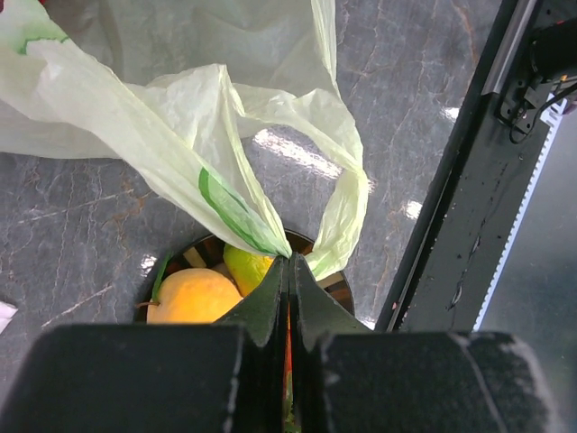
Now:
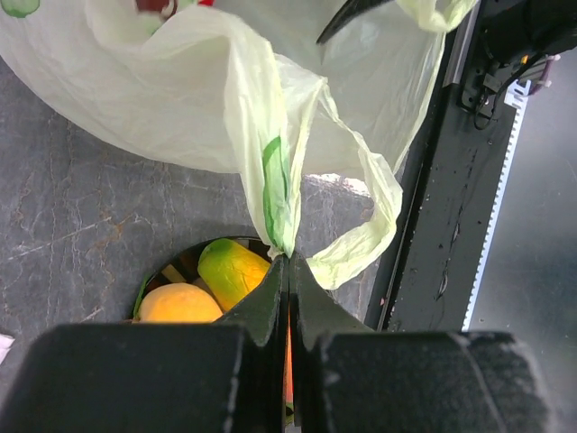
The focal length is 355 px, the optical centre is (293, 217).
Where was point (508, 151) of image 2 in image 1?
[535, 168]
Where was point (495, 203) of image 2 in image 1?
[516, 219]
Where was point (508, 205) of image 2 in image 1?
[529, 223]
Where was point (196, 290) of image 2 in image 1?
[221, 278]
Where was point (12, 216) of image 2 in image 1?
[27, 176]
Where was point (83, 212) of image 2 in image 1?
[104, 180]
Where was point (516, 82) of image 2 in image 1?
[556, 101]
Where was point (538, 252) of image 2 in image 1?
[549, 272]
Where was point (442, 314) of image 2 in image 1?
[451, 324]
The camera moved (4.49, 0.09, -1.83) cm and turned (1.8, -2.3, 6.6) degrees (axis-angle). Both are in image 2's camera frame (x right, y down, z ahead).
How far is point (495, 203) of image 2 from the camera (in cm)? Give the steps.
Same point in image 1: (516, 219)
Lens distortion: small
Without the rotation = (516, 219) rotated by (-1.8, 2.3, -6.6) degrees = (536, 203)
Shift in x = 536 − 495 = 41 px
Pixels from centre = 536 − 293 = 243 px
Depth = (focal length × move right − pixels from centre × move ahead) / shift = (355 × 4.49 − 243 × (-1.83)) / 41 = (1593.95 − (-444.69)) / 41 = 2038.64 / 41 = 49.7 cm
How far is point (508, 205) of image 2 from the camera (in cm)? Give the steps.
Same point in image 1: (529, 223)
Lens distortion: small
Without the rotation = (529, 223) rotated by (-1.8, 2.3, -6.6) degrees = (550, 206)
Shift in x = 550 − 508 = 42 px
Pixels from centre = 550 − 293 = 257 px
Depth = (focal length × move right − pixels from centre × move ahead) / shift = (355 × 4.49 − 257 × (-1.83)) / 42 = (1593.95 − (-470.31)) / 42 = 2064.26 / 42 = 49.1 cm
